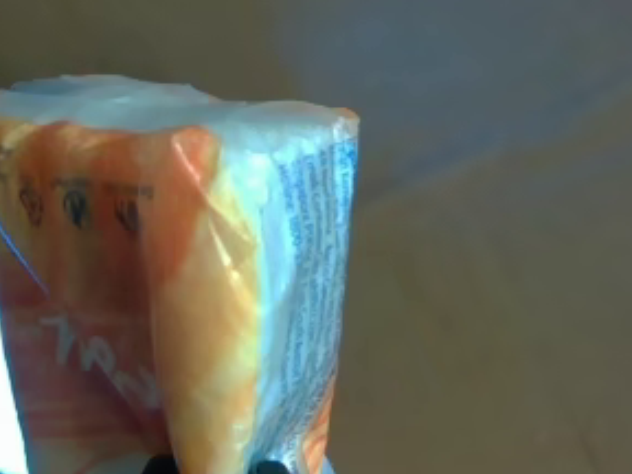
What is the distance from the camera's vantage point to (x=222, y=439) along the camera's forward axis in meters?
0.08

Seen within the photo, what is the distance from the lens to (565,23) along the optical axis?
0.622ft

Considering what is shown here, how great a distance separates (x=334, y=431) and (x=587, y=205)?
0.15 metres

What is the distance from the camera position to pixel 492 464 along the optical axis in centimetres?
28.2

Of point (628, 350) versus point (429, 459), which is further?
point (429, 459)

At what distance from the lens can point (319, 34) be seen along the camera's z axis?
21.5cm

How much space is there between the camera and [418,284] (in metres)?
0.25

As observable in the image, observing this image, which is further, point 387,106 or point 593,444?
point 593,444

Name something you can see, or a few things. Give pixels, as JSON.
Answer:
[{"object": "orange packet", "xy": [156, 284]}]

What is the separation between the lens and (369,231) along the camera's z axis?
0.807 feet

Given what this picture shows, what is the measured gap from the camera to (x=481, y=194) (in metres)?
0.22

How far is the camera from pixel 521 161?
21.3 cm

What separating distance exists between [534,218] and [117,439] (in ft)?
0.53

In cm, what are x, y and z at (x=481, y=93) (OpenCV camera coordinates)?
(4.6, -4.1, 20.7)

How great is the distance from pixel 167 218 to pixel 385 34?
0.489 ft

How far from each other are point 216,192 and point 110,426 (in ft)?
0.13

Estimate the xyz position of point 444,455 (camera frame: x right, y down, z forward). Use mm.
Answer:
(50, 86, 289)

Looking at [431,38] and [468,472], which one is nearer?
[431,38]
